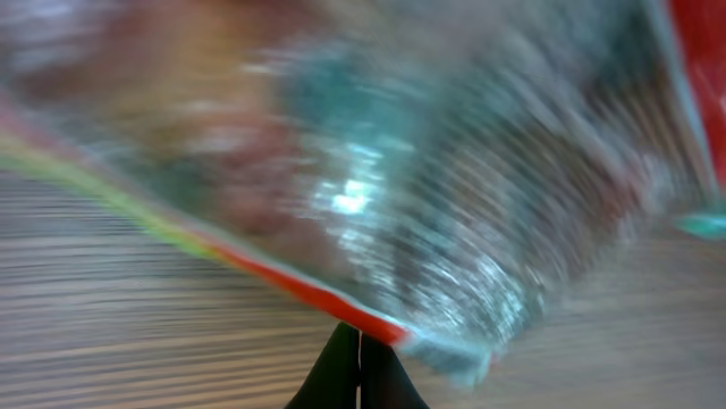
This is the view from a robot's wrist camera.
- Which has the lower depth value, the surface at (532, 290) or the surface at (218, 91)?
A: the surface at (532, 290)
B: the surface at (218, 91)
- B: the surface at (218, 91)
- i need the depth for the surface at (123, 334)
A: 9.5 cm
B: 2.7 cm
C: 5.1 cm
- A: 9.5 cm
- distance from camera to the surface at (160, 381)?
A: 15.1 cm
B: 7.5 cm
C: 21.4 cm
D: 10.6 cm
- D: 10.6 cm
